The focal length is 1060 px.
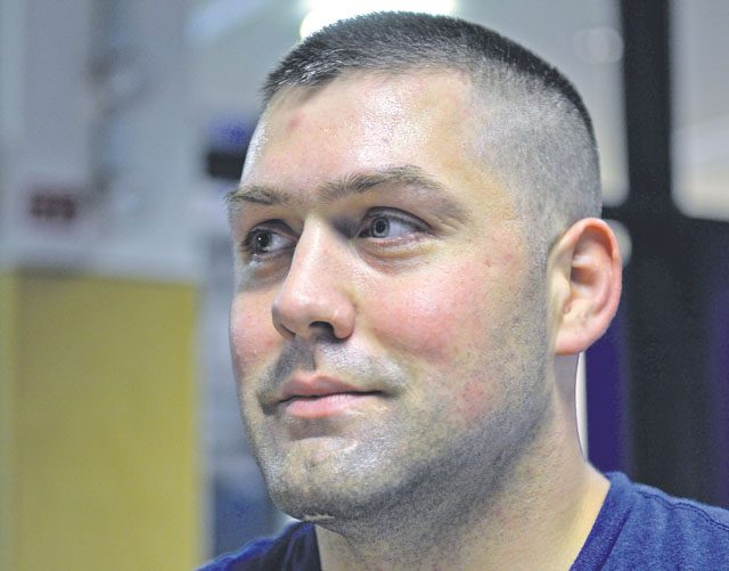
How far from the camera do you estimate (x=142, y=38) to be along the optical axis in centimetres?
311

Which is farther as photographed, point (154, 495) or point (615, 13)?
point (615, 13)

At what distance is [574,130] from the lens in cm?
136

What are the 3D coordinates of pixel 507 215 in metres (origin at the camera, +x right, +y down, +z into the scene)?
(0.16, -0.08, 1.21)

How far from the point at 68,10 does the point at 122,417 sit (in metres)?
1.16

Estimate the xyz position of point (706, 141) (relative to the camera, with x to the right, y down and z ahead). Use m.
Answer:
(2.04, -0.86, 6.32)

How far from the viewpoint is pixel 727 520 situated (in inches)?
48.9

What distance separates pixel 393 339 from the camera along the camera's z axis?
3.69ft

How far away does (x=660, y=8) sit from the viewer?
3432 millimetres

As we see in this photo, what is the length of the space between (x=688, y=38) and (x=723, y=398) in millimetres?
1784

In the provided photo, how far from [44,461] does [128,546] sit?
0.34m

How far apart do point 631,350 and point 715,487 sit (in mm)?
494

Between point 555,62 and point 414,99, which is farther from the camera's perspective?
point 555,62

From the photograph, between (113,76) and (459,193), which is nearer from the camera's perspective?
(459,193)

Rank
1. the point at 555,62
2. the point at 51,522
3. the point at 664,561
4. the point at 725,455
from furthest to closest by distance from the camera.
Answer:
the point at 555,62 > the point at 725,455 > the point at 51,522 > the point at 664,561

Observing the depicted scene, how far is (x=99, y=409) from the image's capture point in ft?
9.53

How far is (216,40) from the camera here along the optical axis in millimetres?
4184

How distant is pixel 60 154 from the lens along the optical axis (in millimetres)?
2945

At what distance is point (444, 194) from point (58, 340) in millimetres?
1936

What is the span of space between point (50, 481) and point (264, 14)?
2.02m

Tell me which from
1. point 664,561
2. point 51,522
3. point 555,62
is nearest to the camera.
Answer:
point 664,561

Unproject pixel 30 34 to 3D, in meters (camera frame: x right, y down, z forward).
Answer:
(-0.93, -0.70, 2.95)

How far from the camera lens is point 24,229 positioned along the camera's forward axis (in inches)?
112
